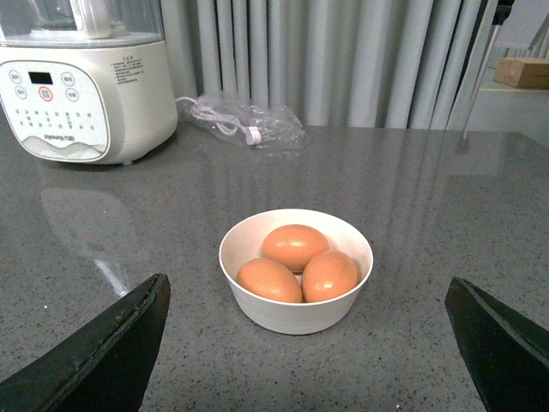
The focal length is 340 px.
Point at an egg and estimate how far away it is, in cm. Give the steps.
Location: (330, 275)
Edge pixels: (301, 283), (356, 266)
Span in the image = sqrt((356 - 301)**2 + (283 - 266)**2) = 58 px
Real span ~ 4.4 cm
Depth = focal length * real span / span in the image = 340 * 4.4 / 58 = 25.8 cm
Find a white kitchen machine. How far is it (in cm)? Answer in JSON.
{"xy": [87, 93], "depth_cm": 42.7}
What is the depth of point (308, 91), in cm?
69.3
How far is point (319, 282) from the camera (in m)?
0.244
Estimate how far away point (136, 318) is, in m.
0.080
